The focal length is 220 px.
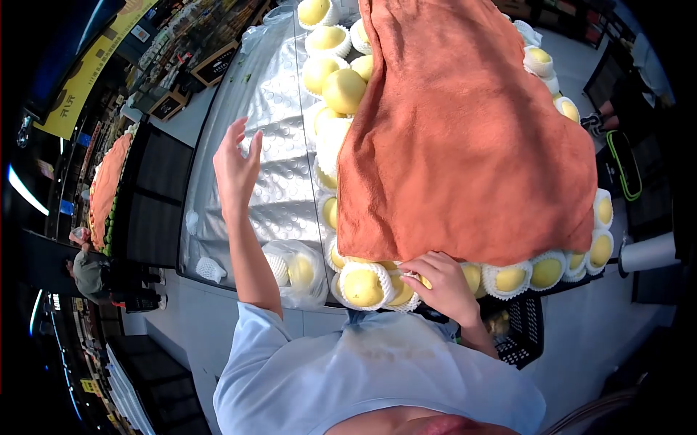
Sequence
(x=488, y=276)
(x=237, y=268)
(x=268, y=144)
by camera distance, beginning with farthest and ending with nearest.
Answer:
(x=268, y=144) > (x=488, y=276) > (x=237, y=268)

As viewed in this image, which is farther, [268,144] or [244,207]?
[268,144]

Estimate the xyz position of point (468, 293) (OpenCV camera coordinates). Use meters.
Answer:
(0.193, 0.140, 0.309)

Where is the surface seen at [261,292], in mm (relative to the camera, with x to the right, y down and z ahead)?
(-151, 141, 335)

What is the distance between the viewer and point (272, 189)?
565 millimetres

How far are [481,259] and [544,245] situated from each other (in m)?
0.143

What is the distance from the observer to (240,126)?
0.305 m

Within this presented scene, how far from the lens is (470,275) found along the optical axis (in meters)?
0.342

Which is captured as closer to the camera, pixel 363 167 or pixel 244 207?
pixel 244 207

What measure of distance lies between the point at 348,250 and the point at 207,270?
0.591 metres

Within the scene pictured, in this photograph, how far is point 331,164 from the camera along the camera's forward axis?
364 millimetres

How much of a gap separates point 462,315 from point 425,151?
0.269m

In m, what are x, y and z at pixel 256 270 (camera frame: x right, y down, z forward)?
(-0.152, 0.100, 0.325)

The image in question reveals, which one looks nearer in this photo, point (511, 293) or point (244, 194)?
point (244, 194)

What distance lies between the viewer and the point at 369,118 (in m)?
0.334

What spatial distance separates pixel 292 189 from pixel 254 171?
0.824 feet

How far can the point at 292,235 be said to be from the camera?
0.573 m

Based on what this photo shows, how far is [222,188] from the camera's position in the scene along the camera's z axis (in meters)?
0.277

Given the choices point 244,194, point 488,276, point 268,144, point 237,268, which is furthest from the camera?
point 268,144

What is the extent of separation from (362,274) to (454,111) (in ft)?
1.044

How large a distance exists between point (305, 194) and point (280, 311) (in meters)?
0.281

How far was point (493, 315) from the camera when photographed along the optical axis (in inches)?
40.01

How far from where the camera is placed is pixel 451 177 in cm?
32.7
